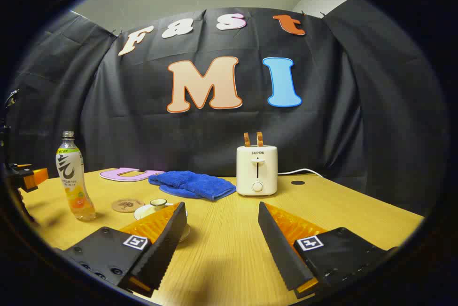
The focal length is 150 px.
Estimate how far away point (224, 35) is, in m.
0.72
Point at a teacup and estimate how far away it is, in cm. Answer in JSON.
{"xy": [157, 205], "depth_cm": 19.7}
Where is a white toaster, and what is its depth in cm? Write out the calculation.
Location: (257, 169)
Endpoints: (236, 170), (277, 170)
Apparent span = 277 - 236 = 41 px
Physical span ~ 13.0 cm
Depth = focal length * physical span / apparent span = 150 * 13.0 / 41 = 47.6 cm
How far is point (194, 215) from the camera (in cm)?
33.0
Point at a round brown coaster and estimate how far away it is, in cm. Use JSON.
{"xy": [127, 205], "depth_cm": 31.3}
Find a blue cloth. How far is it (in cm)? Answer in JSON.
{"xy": [191, 184], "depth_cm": 49.4}
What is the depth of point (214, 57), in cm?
72.2
